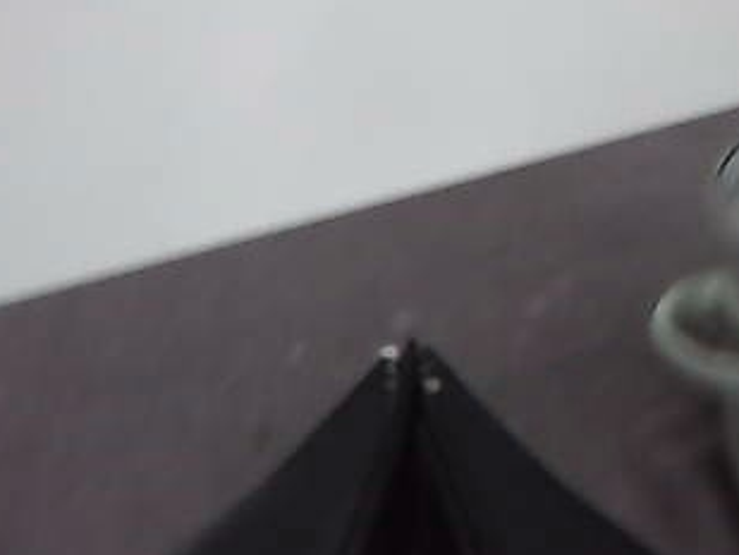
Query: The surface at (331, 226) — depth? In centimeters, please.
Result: 81.9
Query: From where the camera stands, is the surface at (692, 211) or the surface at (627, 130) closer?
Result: surface at (692, 211)
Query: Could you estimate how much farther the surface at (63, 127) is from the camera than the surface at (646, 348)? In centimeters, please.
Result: 18.6
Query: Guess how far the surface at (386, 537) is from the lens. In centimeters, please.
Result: 11.0
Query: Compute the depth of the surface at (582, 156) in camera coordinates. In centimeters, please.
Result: 84.5
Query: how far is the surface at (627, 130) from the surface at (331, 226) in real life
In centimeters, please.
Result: 25.4
